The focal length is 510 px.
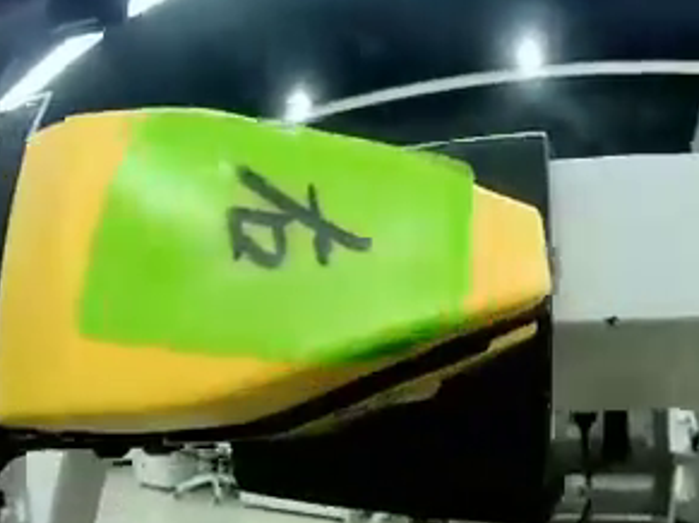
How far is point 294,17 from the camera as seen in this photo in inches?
114.80

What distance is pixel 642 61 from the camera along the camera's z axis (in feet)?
8.999

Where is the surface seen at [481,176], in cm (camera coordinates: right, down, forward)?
(1.8, -1.2, 6.8)

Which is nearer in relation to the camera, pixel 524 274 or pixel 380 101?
pixel 524 274

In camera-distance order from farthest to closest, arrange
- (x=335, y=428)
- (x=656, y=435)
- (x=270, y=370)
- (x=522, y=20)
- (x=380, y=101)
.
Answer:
(x=380, y=101) > (x=522, y=20) > (x=656, y=435) > (x=335, y=428) > (x=270, y=370)

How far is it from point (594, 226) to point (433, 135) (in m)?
3.876

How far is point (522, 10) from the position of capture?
2.656m

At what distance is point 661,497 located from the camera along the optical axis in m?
0.954

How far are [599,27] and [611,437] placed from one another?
2.933 meters

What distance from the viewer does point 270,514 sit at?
2820mm

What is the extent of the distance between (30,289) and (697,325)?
0.072 metres

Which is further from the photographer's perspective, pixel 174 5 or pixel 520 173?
pixel 174 5

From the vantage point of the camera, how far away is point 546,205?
64 millimetres

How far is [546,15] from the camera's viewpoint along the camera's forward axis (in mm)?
2644

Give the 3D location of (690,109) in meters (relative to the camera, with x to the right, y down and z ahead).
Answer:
(2.327, -1.241, 2.943)

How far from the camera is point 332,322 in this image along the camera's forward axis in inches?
1.46

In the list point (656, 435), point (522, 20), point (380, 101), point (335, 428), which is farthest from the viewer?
point (380, 101)

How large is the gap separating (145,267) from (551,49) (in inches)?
134.10

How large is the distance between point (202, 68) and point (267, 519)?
301.1 centimetres

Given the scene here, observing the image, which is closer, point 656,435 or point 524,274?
point 524,274

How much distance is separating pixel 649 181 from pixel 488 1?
10.139ft

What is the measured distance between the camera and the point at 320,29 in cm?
300.7

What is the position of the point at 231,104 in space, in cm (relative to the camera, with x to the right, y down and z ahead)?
(-91.0, -121.7, 368.5)
